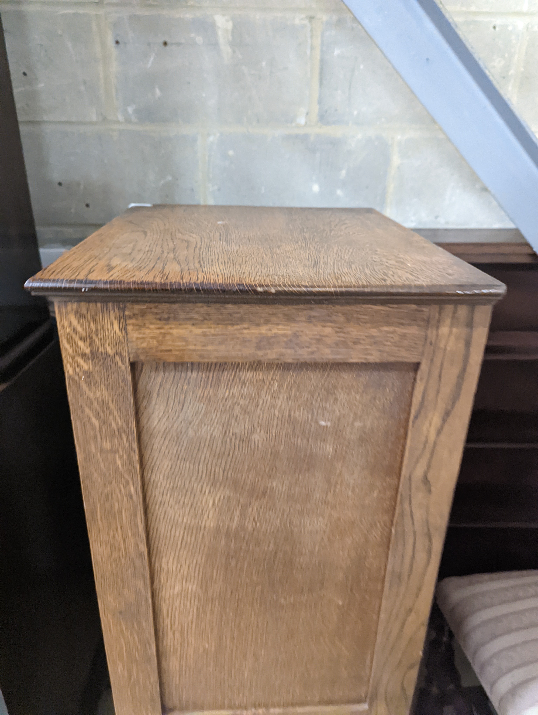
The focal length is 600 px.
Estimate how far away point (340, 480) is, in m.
0.93
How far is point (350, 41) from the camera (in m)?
1.28
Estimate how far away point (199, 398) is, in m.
0.88
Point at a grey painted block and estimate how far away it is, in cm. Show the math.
Pixel: (211, 68)
Edge pixels: (116, 66), (309, 71)
Size in pixels = √((309 - 116)² + (71 - 66)²) = 193 px
Actual size ≈ 40.9 cm
Depth = focal length · actual size / size in pixels = 600 · 40.9 / 193 = 127.2 cm
